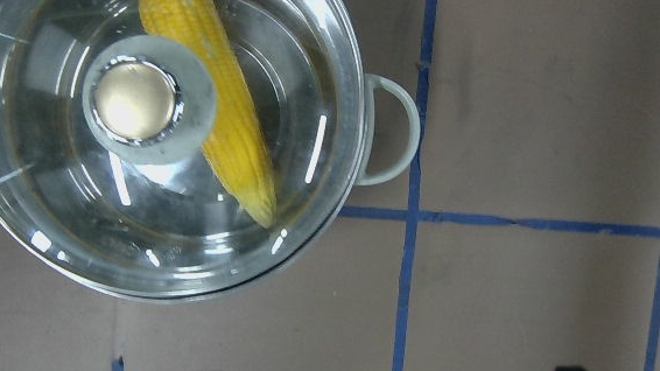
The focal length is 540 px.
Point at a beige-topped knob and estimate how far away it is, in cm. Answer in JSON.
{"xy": [134, 95], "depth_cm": 26.5}
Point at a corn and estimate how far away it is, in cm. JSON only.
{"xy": [175, 7], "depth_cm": 35.6}
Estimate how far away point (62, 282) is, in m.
0.464
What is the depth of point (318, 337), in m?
0.481
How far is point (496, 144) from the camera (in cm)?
47.6
